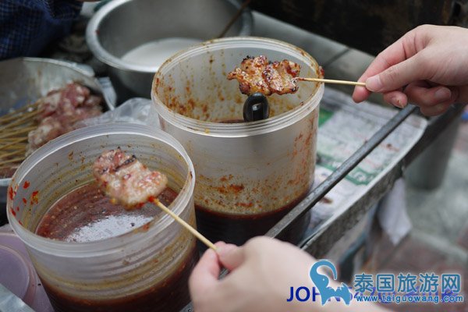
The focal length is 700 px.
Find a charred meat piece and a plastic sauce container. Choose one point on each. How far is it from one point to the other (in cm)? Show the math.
Charred meat piece: at (127, 179), depth: about 61.6 cm
Plastic sauce container: at (237, 148), depth: about 65.2 cm
Difference in the image plane: about 10.0 cm
Depth difference = 65.2 - 61.6 = 3.6 cm
Total distance = sqrt(difference in the image plane^2 + depth difference^2) = sqrt(10.0^2 + 3.6^2) = 10.6 cm
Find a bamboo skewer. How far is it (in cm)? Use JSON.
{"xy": [331, 81], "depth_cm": 66.2}
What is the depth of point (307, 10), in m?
0.933
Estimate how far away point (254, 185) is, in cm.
68.2
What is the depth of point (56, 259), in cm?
57.8
